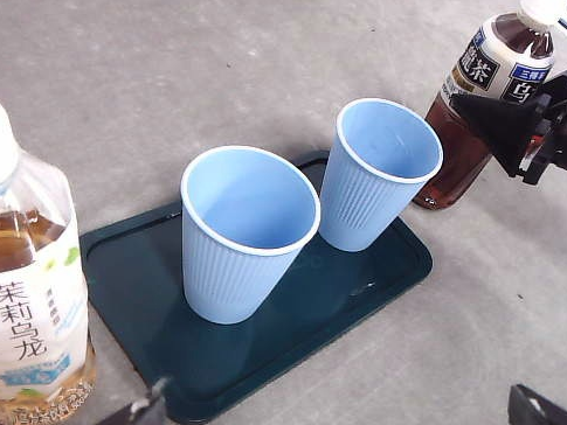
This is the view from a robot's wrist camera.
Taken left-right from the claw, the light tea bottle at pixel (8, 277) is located 0.12m to the left.
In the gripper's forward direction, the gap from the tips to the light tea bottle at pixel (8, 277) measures 0.08m.
